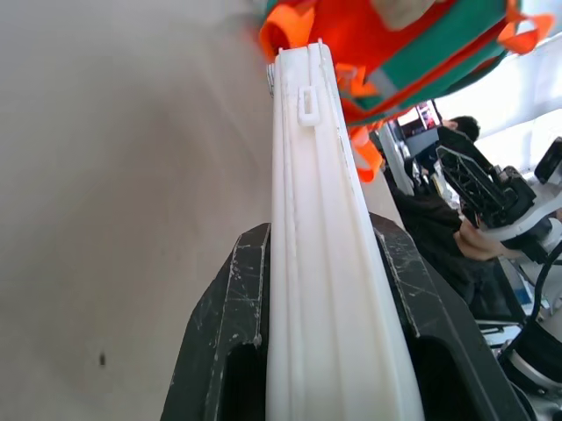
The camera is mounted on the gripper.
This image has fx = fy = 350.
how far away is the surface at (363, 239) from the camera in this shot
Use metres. 0.069 m.
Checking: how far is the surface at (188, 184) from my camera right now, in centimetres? Roughly 19.3 cm.
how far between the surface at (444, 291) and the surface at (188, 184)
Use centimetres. It comes to 15.6 cm.
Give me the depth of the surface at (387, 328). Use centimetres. The depth is 5.8 cm.
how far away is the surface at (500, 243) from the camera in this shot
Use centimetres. Estimated at 37.8 cm.
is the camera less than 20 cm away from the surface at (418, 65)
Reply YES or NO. NO
